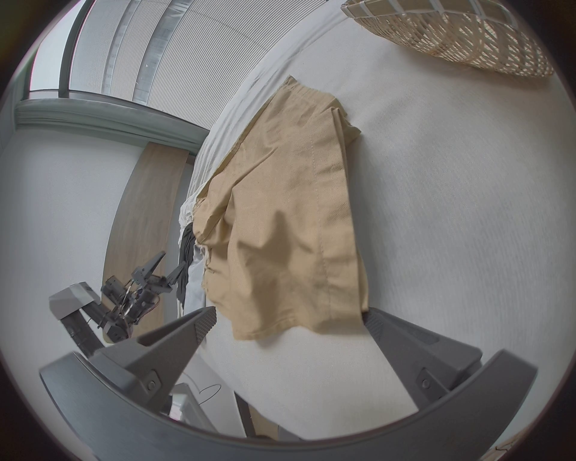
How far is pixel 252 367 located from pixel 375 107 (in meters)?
0.379

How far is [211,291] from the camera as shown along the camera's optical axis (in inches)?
12.75

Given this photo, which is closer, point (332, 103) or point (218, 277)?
point (332, 103)

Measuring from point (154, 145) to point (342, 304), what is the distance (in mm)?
1659

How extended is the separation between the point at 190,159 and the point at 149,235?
79.3cm

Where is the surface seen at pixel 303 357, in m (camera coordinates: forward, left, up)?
(0.138, -0.018, -0.136)

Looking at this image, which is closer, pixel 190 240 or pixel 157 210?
pixel 190 240

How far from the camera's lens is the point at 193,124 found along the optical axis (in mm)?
1025

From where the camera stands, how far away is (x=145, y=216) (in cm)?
81.3

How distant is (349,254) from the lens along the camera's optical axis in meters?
0.091

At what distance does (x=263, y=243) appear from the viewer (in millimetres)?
132

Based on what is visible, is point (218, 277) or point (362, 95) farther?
point (218, 277)

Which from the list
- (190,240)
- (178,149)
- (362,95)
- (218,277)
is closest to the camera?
(362,95)

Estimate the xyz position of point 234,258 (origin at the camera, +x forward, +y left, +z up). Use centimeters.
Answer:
(17.2, 6.1, -3.1)

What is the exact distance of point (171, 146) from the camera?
1.058m

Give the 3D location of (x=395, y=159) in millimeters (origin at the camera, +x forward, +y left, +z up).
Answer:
(101, -86, 56)

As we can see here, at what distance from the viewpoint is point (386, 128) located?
0.106m

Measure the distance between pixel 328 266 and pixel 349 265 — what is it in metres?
0.015

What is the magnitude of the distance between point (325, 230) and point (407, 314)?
3.30 inches

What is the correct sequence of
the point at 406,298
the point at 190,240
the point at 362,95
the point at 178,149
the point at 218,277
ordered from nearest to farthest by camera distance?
the point at 406,298 → the point at 362,95 → the point at 218,277 → the point at 190,240 → the point at 178,149

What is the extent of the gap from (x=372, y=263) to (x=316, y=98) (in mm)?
218

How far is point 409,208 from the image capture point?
0.304 feet

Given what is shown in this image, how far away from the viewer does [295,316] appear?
0.153 m
